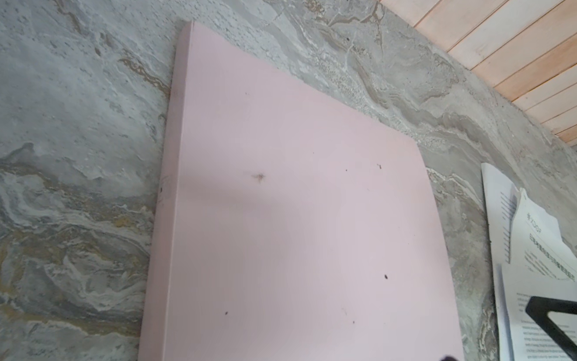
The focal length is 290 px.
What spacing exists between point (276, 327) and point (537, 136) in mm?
606

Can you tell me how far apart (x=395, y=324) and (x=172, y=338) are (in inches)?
5.83

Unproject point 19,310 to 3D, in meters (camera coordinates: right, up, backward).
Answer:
(-0.112, -0.051, -0.119)

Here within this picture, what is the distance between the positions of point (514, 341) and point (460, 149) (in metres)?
0.204

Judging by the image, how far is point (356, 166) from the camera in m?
0.231

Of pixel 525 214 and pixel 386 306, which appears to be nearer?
pixel 386 306

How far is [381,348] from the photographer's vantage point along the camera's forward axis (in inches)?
7.13

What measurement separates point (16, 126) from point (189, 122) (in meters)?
0.078

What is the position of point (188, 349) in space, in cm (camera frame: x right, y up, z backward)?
(-4.3, -6.8, -12.2)

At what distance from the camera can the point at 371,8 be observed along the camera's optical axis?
0.355 m

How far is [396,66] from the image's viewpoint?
343mm

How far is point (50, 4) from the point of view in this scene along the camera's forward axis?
0.556 ft

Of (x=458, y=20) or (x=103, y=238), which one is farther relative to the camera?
(x=458, y=20)

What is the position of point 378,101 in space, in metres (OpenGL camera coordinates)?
(0.090, 0.073, -0.303)

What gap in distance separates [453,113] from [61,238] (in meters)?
0.414

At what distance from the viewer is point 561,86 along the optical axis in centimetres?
53.0

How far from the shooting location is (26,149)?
140 mm

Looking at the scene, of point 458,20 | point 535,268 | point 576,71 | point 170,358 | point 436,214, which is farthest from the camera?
point 576,71

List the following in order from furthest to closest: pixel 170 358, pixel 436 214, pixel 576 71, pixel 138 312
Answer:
pixel 576 71, pixel 436 214, pixel 138 312, pixel 170 358

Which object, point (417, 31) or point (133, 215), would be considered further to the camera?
point (417, 31)

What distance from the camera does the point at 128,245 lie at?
0.147 m

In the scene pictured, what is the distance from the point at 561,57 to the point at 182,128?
606 millimetres

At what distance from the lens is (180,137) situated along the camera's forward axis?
0.158 meters
